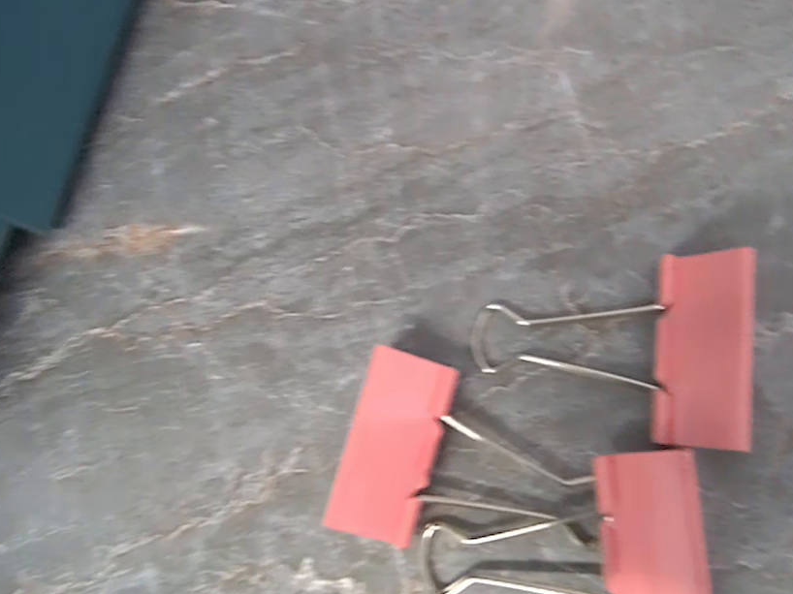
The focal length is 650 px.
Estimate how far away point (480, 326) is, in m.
0.203
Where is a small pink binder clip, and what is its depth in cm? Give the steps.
Position in the image: (709, 285)
Edges: (470, 342), (751, 349)
Span in pixels = √((751 − 470)² + (349 − 342)²) = 281 px
Physical span ≈ 8.0 cm
Depth = focal length × physical span / span in pixels = 650 × 8.0 / 281 = 18.5 cm
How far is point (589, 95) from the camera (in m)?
0.209
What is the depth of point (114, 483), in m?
0.218
